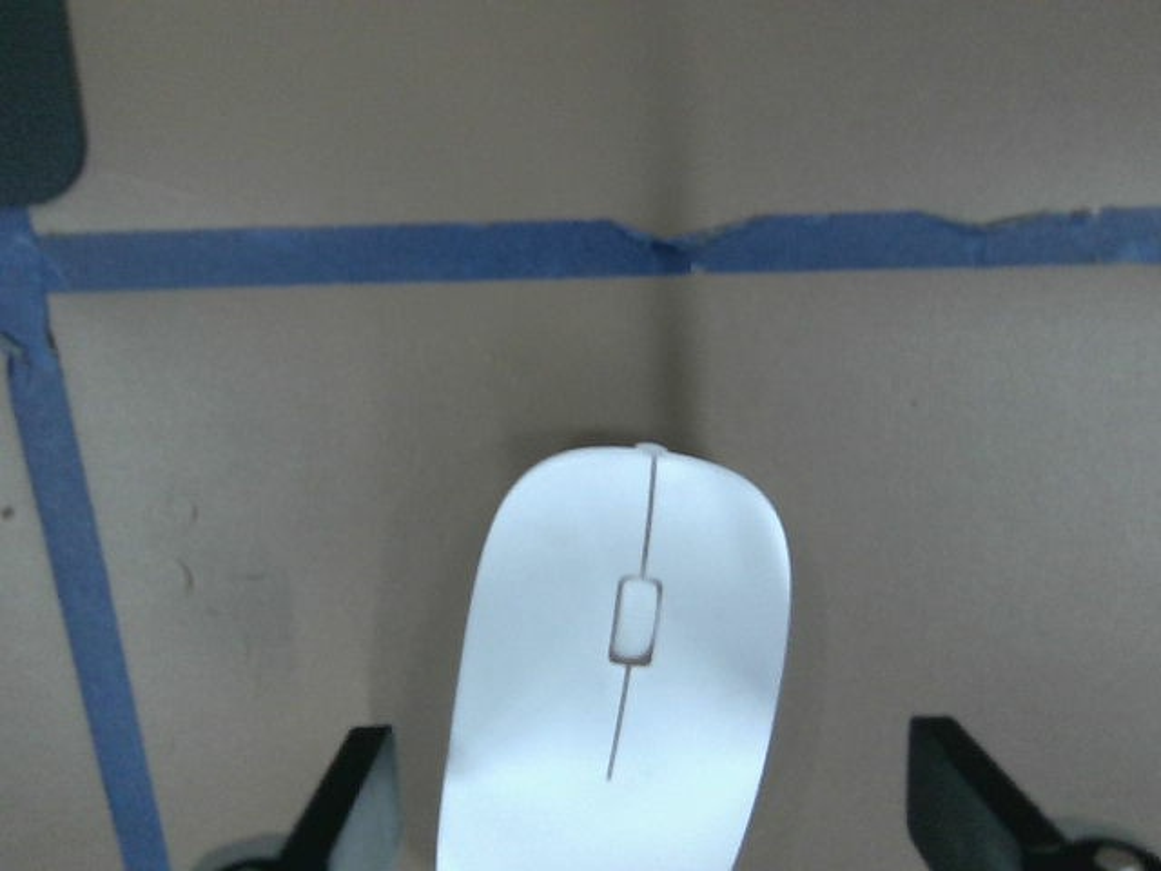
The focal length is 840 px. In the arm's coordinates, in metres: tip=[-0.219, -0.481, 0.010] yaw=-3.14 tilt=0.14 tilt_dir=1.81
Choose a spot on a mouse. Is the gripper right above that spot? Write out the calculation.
Mouse: pixel (623, 661)
Going straight down, the gripper lands at: (646, 741)
Gap right in the image ~ -0.005 m
Gap up in the image ~ 0.020 m
Image right, in the arm's axes = (cos(yaw), sin(yaw)) = (cos(-3.14), sin(-3.14)) = (-1.000, -0.002)
Image up, in the arm's axes = (-sin(yaw), cos(yaw)) = (0.002, -1.000)
Move = gap right * image right + gap up * image up = -0.005 * (-1.000, -0.002) + 0.020 * (0.002, -1.000) = (0.005, -0.020) m
Target = tip + move = (-0.219, -0.481) + (0.005, -0.020) = (-0.214, -0.501) m
Distance to move = sqrt(0.005**2 + (-0.020)**2) = 0.021 m
Lined up (within 0.02 m)? 0.021 >= 0.02, so no
